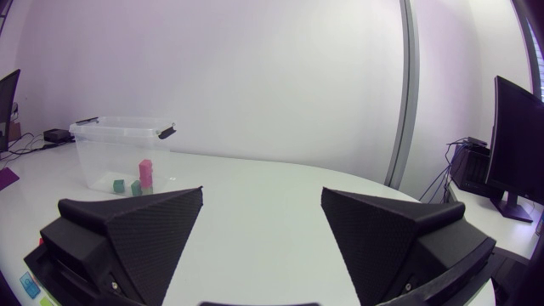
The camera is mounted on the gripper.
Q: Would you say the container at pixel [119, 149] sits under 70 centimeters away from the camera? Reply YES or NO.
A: YES
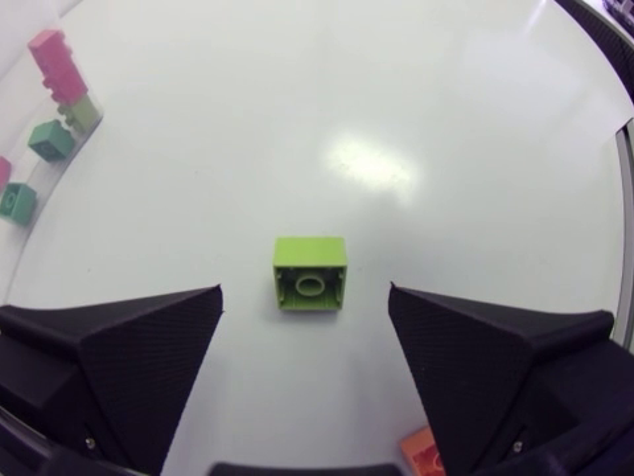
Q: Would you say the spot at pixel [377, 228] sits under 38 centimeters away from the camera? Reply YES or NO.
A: YES
